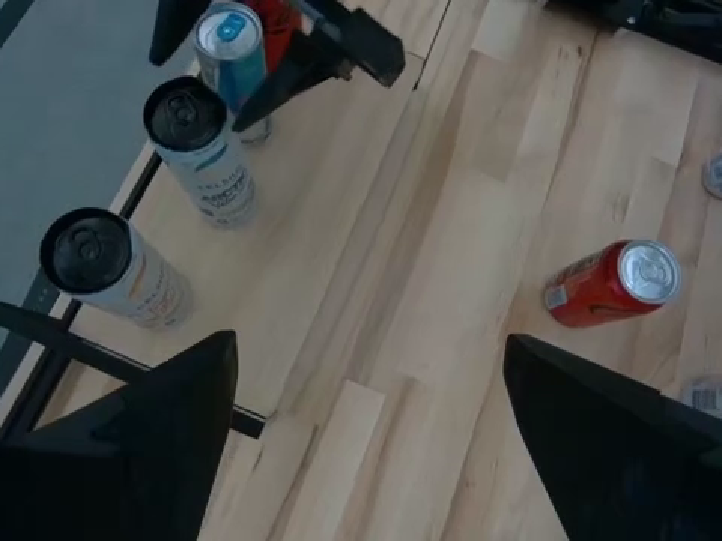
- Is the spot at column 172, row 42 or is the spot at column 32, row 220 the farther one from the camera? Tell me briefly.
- Farther: the spot at column 32, row 220
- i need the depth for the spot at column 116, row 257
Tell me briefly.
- That's 284mm.
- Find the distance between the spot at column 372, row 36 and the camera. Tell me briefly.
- Maybe 265mm.
